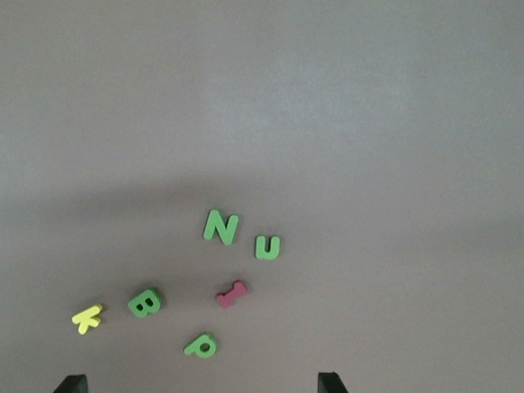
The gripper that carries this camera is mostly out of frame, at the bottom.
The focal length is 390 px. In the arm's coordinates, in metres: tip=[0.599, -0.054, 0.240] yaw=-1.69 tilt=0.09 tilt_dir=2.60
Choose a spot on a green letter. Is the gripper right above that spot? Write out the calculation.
Green letter: pixel (214, 225)
Going straight down, the gripper lands at: (225, 248)
Gap right in the picture ≈ -0.011 m
Gap up in the picture ≈ 0.025 m
Picture right, in the arm's axes = (cos(yaw), sin(yaw)) = (cos(-1.69), sin(-1.69)) = (-0.119, -0.993)
Picture up, in the arm's axes = (-sin(yaw), cos(yaw)) = (0.993, -0.119)
Move = gap right × picture right + gap up × picture up = -0.011 × (-0.119, -0.993) + 0.025 × (0.993, -0.119) = (0.026, 0.008) m
Target = tip + move = (0.599, -0.054) + (0.026, 0.008) = (0.625, -0.046) m
Length of the move = √(0.026² + 0.008²) = 0.027 m
Lined up (within 0.02 m)? 0.027 ≥ 0.02, so no
